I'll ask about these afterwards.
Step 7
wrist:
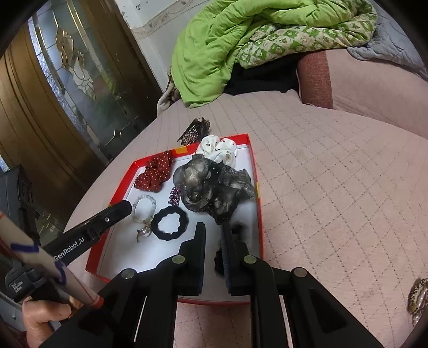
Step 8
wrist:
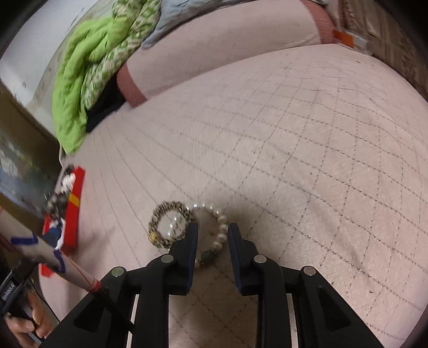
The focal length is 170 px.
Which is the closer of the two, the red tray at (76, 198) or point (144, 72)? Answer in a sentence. For the red tray at (76, 198) versus point (144, 72), closer to the camera is the red tray at (76, 198).
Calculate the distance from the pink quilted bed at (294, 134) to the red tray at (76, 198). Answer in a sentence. A string stretched from the pink quilted bed at (294, 134) to the red tray at (76, 198) would measure 45.8 cm.
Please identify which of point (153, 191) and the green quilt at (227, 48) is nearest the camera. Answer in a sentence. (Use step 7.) Of point (153, 191) and the green quilt at (227, 48), the shallower in depth is point (153, 191).
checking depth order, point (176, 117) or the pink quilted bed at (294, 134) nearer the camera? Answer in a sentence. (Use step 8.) For point (176, 117) versus the pink quilted bed at (294, 134), closer to the camera is the pink quilted bed at (294, 134).
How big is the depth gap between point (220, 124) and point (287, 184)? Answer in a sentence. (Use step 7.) Along the depth axis, point (220, 124) lies beyond point (287, 184) by 17.3 cm.
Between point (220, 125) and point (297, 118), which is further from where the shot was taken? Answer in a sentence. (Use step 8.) Seen from the camera, of point (297, 118) and point (220, 125) the further one is point (220, 125).
